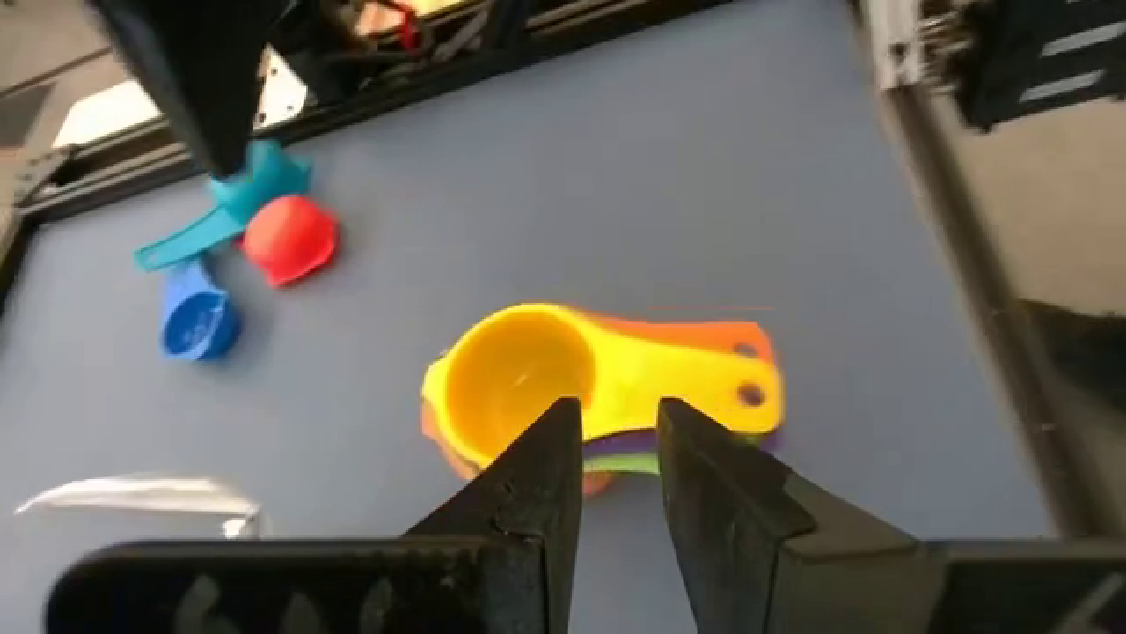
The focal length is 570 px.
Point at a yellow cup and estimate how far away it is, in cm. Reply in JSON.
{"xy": [541, 353], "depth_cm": 24.8}
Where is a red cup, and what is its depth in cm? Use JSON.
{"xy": [291, 229], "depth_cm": 37.7}
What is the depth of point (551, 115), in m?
0.38
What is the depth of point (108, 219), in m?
0.51
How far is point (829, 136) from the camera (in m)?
0.30
